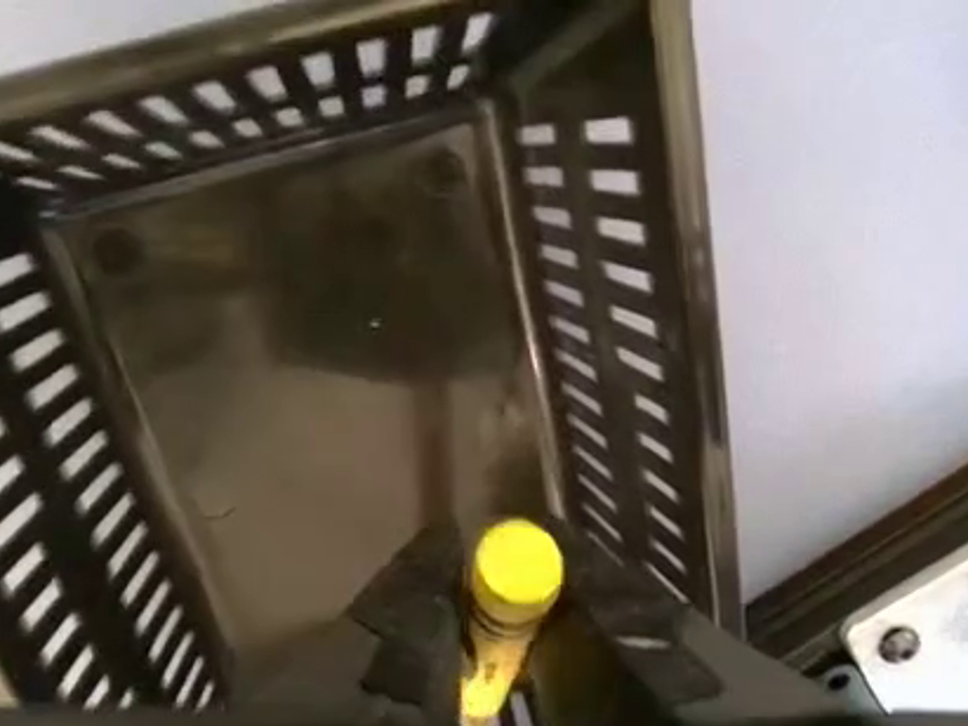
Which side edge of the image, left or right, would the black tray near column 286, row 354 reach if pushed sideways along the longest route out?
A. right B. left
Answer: A
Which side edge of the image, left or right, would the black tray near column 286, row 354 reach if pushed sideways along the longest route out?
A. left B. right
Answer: B
